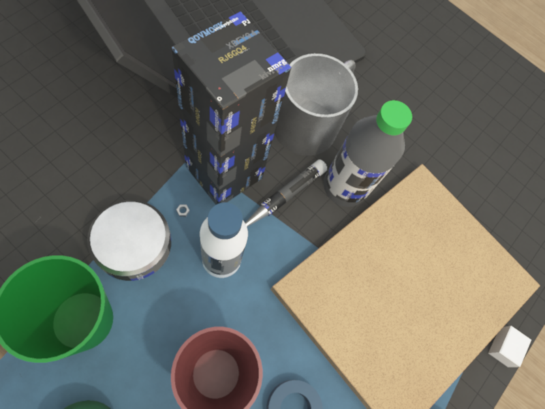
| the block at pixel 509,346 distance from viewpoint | 0.487 meters. |
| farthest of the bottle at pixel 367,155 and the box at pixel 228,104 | The bottle. |
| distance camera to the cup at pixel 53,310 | 0.450 meters. |
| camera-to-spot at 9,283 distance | 0.369 meters. |
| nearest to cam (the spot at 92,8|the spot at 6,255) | The spot at 92,8. |
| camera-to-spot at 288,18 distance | 0.633 meters. |
